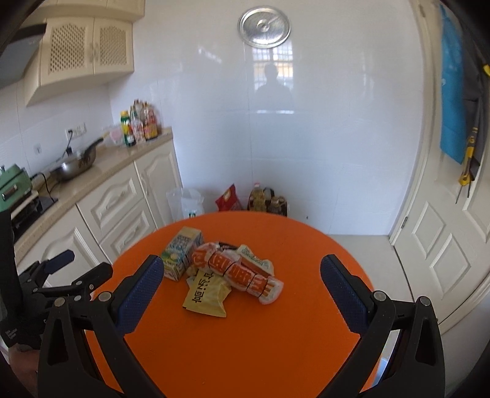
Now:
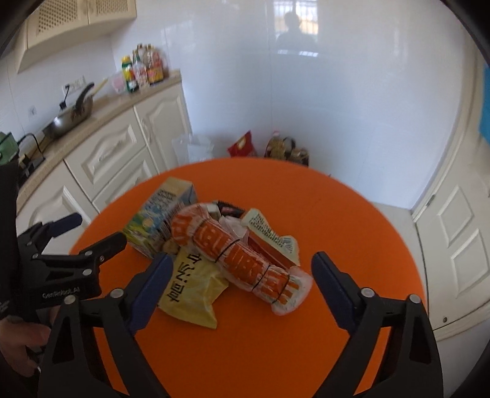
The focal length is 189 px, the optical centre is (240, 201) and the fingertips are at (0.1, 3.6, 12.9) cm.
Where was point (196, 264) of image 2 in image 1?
[210, 278]
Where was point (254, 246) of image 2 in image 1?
[244, 265]
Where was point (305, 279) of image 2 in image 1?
[277, 282]
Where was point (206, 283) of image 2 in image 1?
[218, 288]
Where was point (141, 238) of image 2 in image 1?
[171, 265]
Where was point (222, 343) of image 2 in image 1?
[230, 325]
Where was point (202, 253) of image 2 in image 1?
[214, 271]
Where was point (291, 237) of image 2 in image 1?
[268, 260]
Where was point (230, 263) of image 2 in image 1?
[232, 274]
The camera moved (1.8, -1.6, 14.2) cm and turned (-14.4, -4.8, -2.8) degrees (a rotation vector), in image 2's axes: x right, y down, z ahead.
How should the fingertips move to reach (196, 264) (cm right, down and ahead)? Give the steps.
Match in image 1: (210, 278)
Lens distortion: too large to triangulate
Depth ≈ 19.2 cm
Right of the camera ≈ -4.7 cm
Down from the camera ≈ 6.7 cm
Offset = (right, down, depth) - fingertips = (-4.7, 6.7, 19.2) - (0.1, 3.6, 12.9) = (-4.8, 3.1, 6.3) cm
Would the fingertips close on that exact spot? no
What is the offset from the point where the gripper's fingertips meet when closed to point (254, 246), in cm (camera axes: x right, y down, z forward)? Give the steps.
Match in image 1: (244, 265)
Lens distortion: too large to triangulate
Depth ≈ 19.3 cm
Right of the camera = (x - centre x) · depth / focal length = (254 - 240) · 19.3 / 189 = 1.4 cm
Down from the camera = (y - centre y) · depth / focal length = (246 - 201) · 19.3 / 189 = 4.6 cm
Offset = (right, down, depth) - fingertips = (1.4, 4.6, 19.3) - (0.1, 3.6, 12.9) = (1.3, 1.0, 6.4) cm
Would the fingertips close on that exact spot? no
